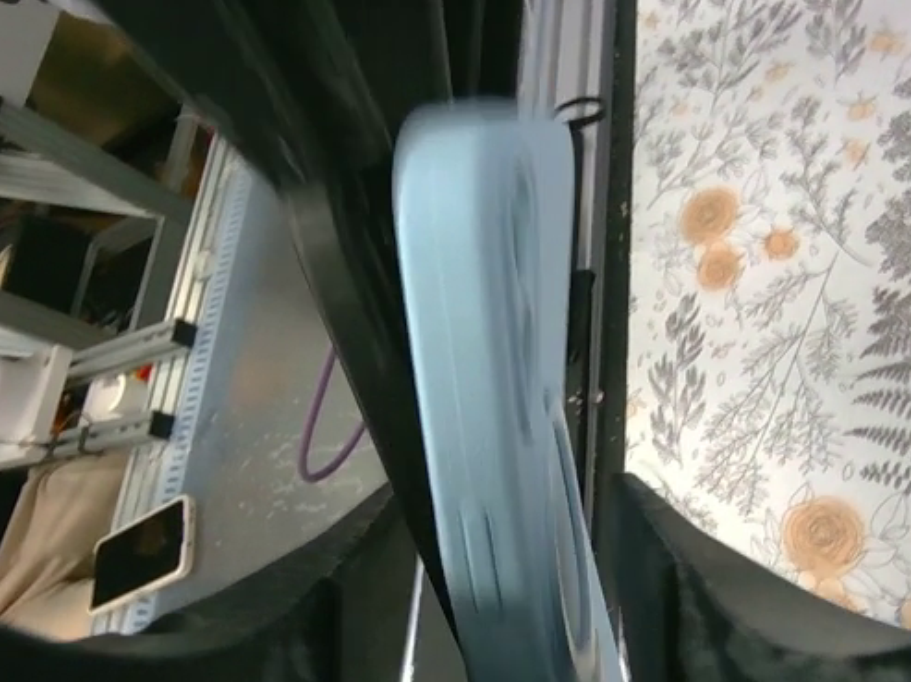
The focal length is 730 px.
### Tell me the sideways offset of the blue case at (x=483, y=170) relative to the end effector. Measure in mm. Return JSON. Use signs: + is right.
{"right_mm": -2}

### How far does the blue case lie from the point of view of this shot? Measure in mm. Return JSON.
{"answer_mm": 84}

